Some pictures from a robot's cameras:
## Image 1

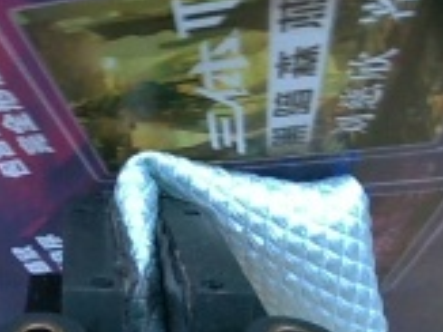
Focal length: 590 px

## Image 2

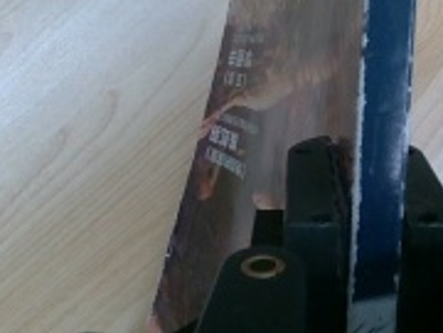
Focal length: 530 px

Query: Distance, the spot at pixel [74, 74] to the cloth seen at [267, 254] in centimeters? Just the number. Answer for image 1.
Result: 4.8
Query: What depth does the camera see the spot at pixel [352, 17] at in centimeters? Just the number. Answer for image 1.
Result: 11.2
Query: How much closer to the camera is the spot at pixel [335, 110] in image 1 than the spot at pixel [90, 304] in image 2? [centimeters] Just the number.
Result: 17.0
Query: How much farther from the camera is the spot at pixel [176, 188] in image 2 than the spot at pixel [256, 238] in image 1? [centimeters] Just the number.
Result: 19.6
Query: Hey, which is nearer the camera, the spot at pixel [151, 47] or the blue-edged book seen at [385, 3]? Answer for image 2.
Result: blue-edged book seen at [385, 3]
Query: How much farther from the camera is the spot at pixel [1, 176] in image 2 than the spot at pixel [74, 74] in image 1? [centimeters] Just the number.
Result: 18.5
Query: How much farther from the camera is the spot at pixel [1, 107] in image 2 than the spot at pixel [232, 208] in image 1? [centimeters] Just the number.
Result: 19.1
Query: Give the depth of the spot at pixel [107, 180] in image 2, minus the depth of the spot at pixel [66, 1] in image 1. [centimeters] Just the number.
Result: 20.0
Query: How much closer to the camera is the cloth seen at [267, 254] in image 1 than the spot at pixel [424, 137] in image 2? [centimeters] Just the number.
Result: 20.9
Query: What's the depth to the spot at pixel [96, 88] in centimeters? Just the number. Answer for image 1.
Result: 11.1
